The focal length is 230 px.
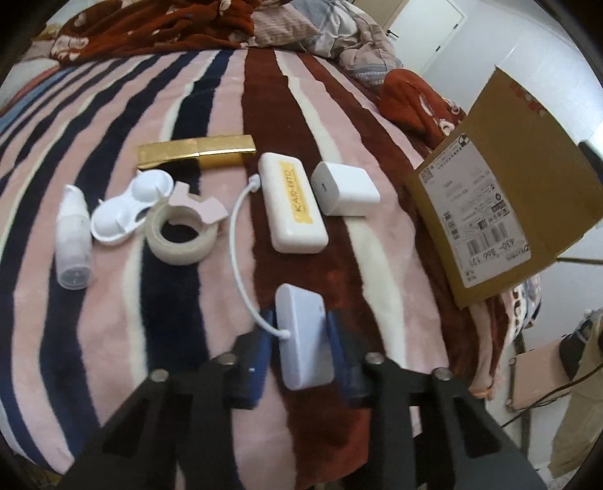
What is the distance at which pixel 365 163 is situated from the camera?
231mm

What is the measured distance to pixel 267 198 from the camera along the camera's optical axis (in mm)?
148

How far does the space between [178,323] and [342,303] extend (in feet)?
0.31

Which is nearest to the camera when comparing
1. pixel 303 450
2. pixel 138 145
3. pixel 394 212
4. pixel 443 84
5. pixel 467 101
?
pixel 303 450

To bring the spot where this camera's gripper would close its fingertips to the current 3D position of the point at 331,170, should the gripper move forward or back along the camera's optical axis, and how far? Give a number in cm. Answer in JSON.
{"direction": "forward", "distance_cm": 3.4}

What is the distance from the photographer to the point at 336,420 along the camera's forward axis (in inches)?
4.24

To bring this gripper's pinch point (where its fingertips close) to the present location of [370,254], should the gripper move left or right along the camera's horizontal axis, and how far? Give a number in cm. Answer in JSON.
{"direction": "right", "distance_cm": 5.2}

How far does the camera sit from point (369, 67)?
19.93 inches

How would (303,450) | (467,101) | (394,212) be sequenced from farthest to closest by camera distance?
(467,101) > (394,212) > (303,450)

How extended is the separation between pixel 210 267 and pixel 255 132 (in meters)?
0.14

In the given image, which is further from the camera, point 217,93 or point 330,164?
point 217,93

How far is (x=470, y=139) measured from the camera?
0.497 ft

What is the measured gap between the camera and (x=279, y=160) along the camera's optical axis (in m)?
0.17

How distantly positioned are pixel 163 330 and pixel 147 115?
201mm

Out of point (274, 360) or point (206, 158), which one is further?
point (206, 158)

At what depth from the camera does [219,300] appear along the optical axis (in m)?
0.11

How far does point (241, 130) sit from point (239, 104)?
0.182 ft

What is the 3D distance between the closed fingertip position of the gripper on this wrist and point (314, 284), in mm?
21

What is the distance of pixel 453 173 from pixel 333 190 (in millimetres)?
129

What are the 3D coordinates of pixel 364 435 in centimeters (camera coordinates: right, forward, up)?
(4.0, 11.0, -11.4)

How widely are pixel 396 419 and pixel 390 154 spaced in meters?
0.30

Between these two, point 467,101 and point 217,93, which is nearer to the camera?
point 217,93

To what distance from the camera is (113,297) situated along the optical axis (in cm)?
8.9

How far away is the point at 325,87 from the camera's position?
0.36m

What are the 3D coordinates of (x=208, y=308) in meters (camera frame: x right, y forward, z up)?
(-0.047, 0.109, -0.027)

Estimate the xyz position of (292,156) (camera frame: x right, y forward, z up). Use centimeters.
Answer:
(-0.8, 19.2, 8.8)

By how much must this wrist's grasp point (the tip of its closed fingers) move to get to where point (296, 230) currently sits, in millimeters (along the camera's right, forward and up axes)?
(-2, 7, 50)
